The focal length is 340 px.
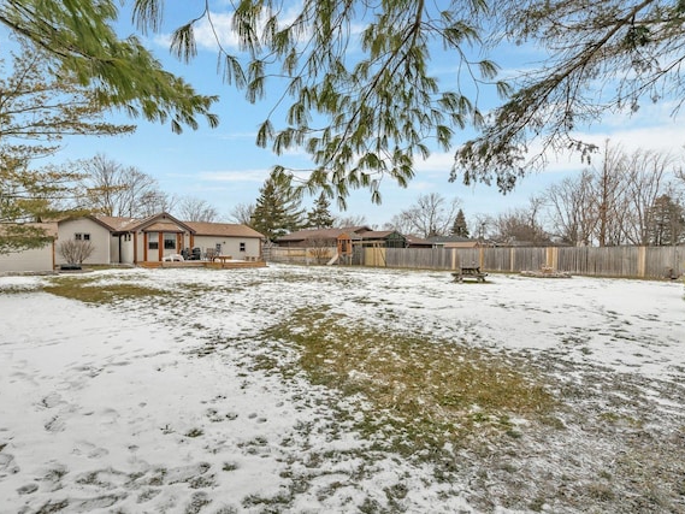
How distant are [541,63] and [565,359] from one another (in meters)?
3.60

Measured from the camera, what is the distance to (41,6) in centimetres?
172

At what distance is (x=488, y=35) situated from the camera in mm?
3548

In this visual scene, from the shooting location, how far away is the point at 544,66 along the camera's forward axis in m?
3.95

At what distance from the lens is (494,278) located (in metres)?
14.8

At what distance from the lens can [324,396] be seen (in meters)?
3.28

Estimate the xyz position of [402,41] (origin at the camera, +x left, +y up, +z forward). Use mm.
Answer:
(-609, 2198, 3505)

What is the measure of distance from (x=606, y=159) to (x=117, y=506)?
27821 mm

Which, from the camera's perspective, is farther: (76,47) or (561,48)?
(561,48)

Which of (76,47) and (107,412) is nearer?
(76,47)

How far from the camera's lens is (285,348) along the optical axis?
15.5ft

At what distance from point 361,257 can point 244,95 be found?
77.4ft

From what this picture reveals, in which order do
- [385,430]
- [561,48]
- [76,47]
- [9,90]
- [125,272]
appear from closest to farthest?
[76,47], [385,430], [561,48], [9,90], [125,272]

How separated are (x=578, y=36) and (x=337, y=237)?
89.8ft

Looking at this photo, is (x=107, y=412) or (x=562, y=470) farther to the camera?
(x=107, y=412)

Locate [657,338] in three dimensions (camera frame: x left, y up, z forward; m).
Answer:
(-4.80, -1.25, 5.36)

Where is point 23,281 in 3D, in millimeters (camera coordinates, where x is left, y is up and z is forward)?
(11860, -895, 12323)

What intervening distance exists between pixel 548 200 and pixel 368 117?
32.7 meters

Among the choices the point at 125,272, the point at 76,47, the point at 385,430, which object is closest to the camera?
the point at 76,47

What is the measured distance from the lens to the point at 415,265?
23464 millimetres

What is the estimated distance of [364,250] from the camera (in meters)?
26.3

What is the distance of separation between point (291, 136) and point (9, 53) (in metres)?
10.3

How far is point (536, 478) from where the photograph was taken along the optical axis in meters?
2.15
